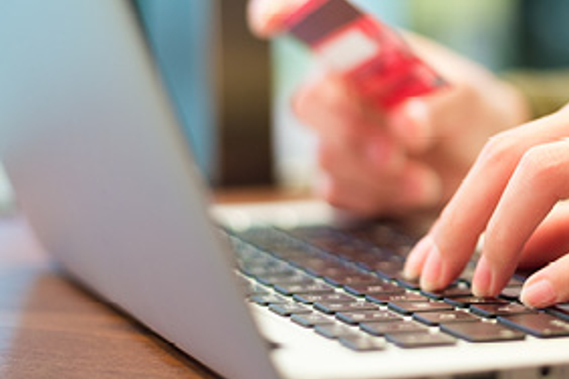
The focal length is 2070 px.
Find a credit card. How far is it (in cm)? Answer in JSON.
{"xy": [362, 49], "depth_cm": 86.7}
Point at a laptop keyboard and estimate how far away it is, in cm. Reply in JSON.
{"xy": [406, 313], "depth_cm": 66.3}
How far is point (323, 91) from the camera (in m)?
0.963
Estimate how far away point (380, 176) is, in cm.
95.4
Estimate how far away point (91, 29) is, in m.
0.618
